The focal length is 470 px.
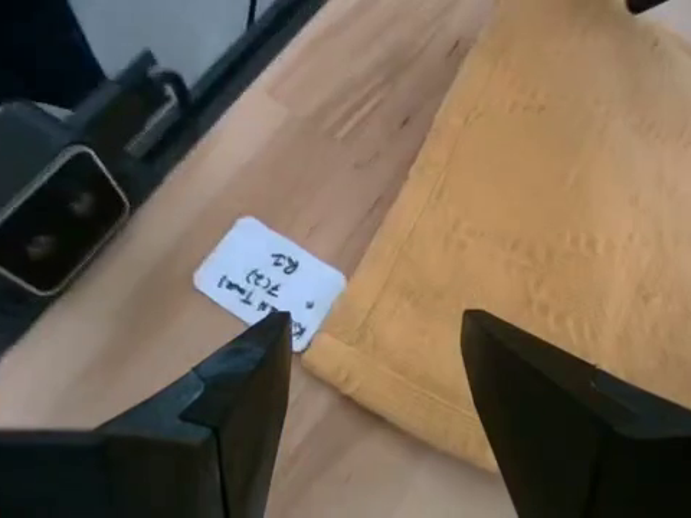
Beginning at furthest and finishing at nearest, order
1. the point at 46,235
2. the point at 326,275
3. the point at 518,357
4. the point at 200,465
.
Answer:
the point at 326,275 > the point at 46,235 > the point at 518,357 > the point at 200,465

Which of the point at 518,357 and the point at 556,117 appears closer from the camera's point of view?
the point at 518,357

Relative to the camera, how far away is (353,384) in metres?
0.173

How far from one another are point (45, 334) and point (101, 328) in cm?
1.9

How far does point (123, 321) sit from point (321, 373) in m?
0.076

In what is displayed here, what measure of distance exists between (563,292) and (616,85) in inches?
4.09

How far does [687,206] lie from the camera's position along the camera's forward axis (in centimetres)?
20.3

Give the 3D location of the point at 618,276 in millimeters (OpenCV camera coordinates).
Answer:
(109, 7, 188)

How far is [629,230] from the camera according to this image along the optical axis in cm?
19.4

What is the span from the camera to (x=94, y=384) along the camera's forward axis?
0.162 meters

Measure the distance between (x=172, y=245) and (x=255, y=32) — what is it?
0.374 feet

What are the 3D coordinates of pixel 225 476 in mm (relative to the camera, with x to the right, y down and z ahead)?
(-16, 29, 61)

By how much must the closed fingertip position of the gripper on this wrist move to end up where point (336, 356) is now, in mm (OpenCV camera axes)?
(-12, 18, 66)

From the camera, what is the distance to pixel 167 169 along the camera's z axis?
0.632 ft

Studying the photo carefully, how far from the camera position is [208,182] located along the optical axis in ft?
0.634

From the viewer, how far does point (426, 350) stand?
0.177 metres

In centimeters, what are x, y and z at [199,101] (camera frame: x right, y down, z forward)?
(-6.5, -7.0, 20.5)

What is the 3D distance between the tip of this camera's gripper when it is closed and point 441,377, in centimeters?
7.5

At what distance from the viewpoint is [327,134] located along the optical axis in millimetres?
208

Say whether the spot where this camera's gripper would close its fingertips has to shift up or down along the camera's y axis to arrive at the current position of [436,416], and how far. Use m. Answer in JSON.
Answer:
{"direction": "down", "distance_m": 0.038}

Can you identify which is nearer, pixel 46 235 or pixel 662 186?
pixel 46 235

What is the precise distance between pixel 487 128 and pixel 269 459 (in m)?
0.172

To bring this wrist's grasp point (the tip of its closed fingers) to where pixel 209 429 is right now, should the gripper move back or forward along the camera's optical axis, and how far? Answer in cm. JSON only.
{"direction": "back", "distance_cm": 5.3}

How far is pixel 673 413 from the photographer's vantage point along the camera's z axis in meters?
0.063

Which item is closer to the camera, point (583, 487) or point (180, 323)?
point (583, 487)

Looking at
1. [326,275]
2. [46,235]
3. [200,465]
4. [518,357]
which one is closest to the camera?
[200,465]

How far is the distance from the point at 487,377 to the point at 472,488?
0.320ft
